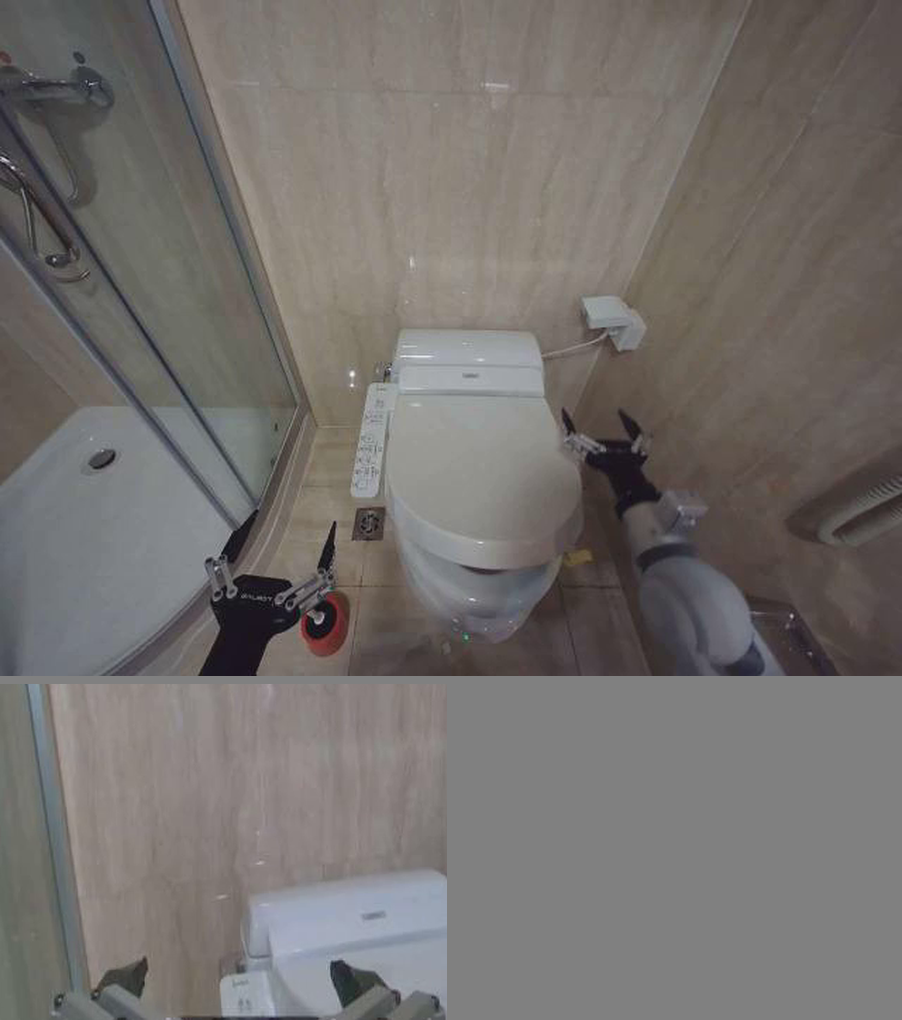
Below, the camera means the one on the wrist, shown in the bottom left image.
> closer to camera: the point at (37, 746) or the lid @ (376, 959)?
lid @ (376, 959)
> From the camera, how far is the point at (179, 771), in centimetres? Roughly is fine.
87
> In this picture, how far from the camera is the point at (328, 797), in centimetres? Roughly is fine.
91
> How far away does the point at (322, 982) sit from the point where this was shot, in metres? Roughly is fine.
0.59
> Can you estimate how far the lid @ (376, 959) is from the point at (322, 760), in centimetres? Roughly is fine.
40
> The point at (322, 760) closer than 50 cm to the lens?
no
